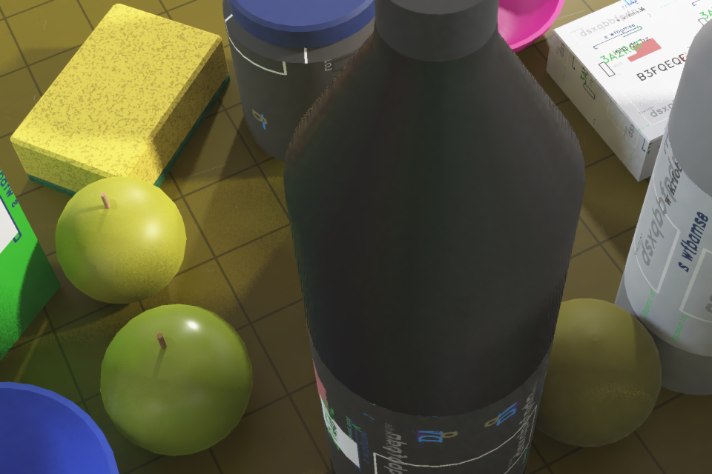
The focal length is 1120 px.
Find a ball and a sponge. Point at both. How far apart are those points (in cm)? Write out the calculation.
Ball: pixel (598, 375), depth ≈ 47.6 cm
Sponge: pixel (123, 103), depth ≈ 60.4 cm
Difference across the image ≈ 26.2 cm
Depth difference = 60.4 − 47.6 = 12.8 cm
Straight-line distance = √(difference across the image² + depth difference²) = √(26.2² + 12.8²) = 29.2 cm
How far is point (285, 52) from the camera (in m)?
0.54
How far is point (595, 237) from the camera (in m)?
0.59
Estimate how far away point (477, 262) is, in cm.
30.0
